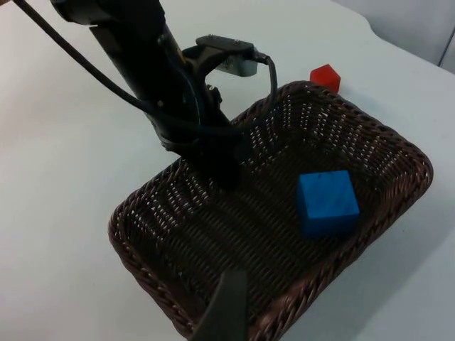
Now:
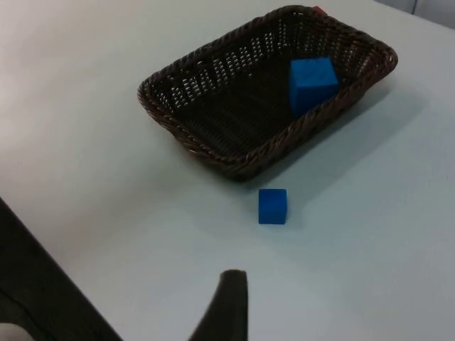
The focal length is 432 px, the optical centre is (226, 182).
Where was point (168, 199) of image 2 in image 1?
out of view
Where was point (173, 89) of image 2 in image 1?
[154, 208]
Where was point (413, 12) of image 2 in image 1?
[441, 60]
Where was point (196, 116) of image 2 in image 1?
[184, 234]
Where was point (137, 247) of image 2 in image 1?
out of view
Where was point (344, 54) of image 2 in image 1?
[363, 148]
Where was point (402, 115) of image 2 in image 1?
[435, 230]
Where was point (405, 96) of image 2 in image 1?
[437, 200]
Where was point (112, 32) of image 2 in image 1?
[81, 94]
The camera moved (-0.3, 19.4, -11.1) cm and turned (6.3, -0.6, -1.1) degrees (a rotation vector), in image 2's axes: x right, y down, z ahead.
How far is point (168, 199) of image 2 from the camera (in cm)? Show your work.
Match in image 1: out of view, so can't triangulate
Estimated depth ≈ 49.1 cm
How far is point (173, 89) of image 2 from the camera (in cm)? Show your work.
Match in image 1: (154, 208)
Lens distortion: small
With the camera's turn undone = (154, 208) rotated by (-6.3, 0.6, 1.1) degrees = (157, 255)
Disparity in y = 255 − 89 = 166 px
Pixels from centre = 255 − 182 = 73 px
Depth = (focal length × move down − pixels from centre × move ahead) ÷ disparity = (432 × 19.4 − 73 × (-11.1)) ÷ 166 = (8380.8 − (-810.3)) ÷ 166 = 9191.1 ÷ 166 = 55.4 cm
